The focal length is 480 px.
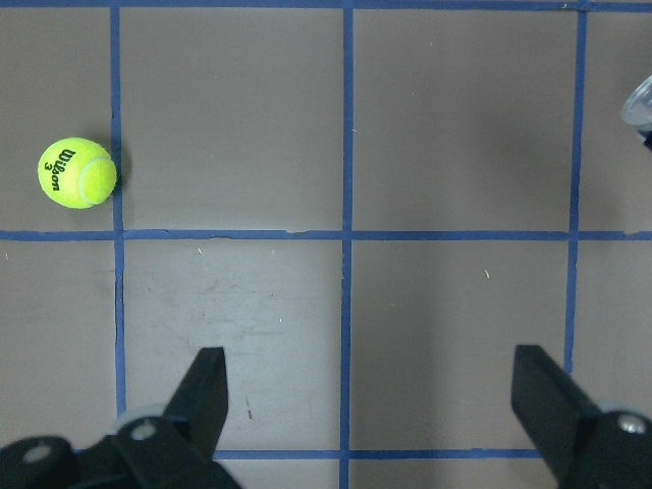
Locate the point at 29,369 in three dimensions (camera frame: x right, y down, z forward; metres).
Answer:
(-0.325, 0.135, 0.505)

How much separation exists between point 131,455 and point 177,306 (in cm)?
43.2

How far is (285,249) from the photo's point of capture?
50.1 centimetres

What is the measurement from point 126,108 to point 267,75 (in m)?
0.149

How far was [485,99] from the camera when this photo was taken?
19.52 inches

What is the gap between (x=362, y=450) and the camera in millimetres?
514

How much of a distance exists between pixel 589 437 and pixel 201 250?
444mm

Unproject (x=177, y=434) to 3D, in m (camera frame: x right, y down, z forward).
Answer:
(-0.034, 0.041, 0.103)

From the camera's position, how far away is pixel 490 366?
0.511 m

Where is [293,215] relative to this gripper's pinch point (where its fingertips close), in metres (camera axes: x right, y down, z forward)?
(-0.054, -0.067, 0.341)

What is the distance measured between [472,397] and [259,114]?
0.376 m

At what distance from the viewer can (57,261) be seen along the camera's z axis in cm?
49.9

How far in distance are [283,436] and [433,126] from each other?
0.365 m

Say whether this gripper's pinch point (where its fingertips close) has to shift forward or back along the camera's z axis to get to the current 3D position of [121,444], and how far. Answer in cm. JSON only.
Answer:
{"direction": "back", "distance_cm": 6.5}

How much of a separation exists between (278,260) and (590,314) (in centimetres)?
33.8

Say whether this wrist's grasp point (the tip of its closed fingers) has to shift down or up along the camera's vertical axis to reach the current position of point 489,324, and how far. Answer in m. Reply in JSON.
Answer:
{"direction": "down", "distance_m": 0.049}

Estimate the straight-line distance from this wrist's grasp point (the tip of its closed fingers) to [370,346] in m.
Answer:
0.357

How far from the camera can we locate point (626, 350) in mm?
513

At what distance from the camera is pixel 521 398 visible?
5.42 inches

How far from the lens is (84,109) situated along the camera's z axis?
1.607 ft

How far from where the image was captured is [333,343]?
507 millimetres

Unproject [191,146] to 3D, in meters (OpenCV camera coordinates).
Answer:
(-0.149, -0.100, 0.494)
